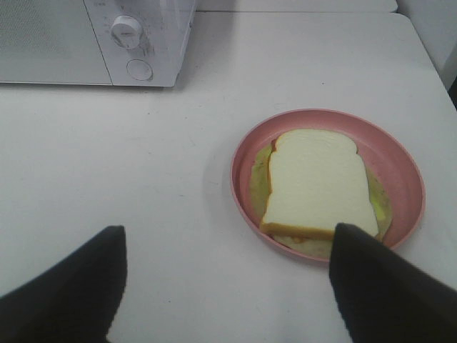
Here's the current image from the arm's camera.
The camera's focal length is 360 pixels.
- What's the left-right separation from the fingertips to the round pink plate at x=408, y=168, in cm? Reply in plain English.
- Around 20.7 cm to the right.
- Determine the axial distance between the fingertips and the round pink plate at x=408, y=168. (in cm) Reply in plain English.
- Around 26.7 cm to go.
